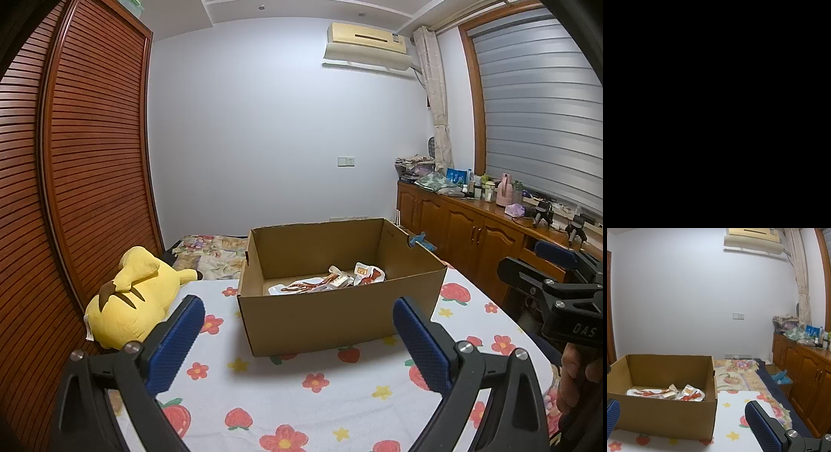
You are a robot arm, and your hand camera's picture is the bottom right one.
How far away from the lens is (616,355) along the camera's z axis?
6.759 feet

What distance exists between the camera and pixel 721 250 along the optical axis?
6.309ft

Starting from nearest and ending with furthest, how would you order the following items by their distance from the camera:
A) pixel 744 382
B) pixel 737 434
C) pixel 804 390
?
pixel 737 434
pixel 744 382
pixel 804 390

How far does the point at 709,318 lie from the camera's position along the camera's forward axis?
2.127 meters

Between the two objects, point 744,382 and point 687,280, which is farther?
point 687,280

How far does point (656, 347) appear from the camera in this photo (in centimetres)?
212.7

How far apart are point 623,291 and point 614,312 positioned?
370 millimetres

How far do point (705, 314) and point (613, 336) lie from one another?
1.467 meters

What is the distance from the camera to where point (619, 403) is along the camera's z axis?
23.4 cm

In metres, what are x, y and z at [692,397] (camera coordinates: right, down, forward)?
(-0.074, 0.169, 0.417)

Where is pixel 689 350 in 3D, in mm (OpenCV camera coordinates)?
(-441, 161, 2200)

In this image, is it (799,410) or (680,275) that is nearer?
(799,410)

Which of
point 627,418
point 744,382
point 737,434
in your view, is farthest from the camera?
point 744,382

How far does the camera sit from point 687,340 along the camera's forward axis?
2.161 m

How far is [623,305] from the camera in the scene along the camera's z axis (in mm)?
1912

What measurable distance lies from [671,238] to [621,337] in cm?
175.3

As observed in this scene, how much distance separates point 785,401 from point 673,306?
1798mm

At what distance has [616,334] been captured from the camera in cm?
199.2

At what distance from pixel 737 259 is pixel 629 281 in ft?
5.326

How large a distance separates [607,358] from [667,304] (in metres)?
1.162

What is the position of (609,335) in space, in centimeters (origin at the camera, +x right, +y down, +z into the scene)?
(-157.1, -10.6, 177.4)

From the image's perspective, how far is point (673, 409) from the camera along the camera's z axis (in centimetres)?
24.6

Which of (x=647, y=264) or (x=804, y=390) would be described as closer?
(x=804, y=390)
